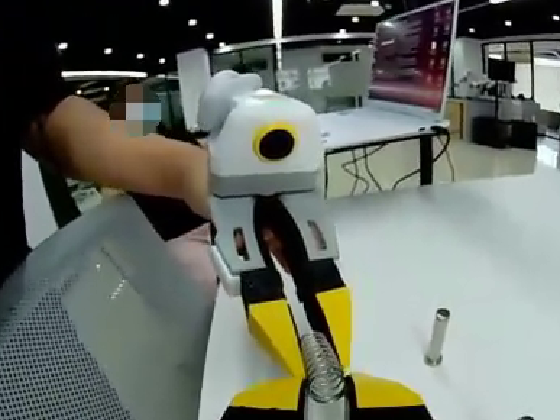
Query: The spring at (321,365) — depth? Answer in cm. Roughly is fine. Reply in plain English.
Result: In camera coordinates, the spring at (321,365) has a depth of 12 cm.
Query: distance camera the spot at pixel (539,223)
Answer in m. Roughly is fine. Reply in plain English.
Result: In this image, the depth of the spot at pixel (539,223) is roughly 0.40 m.
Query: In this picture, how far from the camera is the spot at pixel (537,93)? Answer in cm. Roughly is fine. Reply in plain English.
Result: In camera coordinates, the spot at pixel (537,93) has a depth of 398 cm.
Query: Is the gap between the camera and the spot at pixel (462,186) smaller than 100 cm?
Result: yep
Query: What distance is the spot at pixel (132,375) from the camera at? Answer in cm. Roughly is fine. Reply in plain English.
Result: The spot at pixel (132,375) is at a depth of 21 cm.
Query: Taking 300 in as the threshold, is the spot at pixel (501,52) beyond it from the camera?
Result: nope
